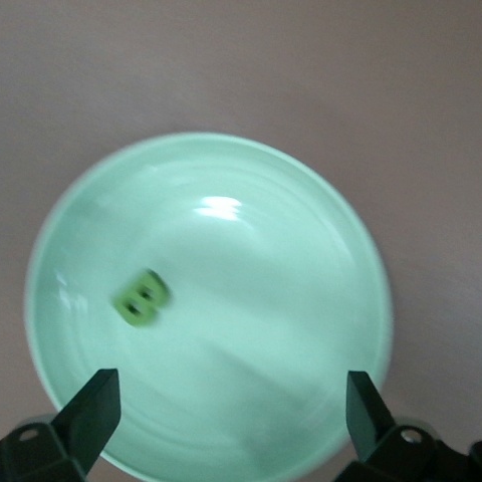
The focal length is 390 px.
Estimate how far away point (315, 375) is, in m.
0.225
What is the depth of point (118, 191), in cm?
22.1
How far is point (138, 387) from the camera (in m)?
0.237
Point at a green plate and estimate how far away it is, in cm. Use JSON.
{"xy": [272, 305], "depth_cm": 22.8}
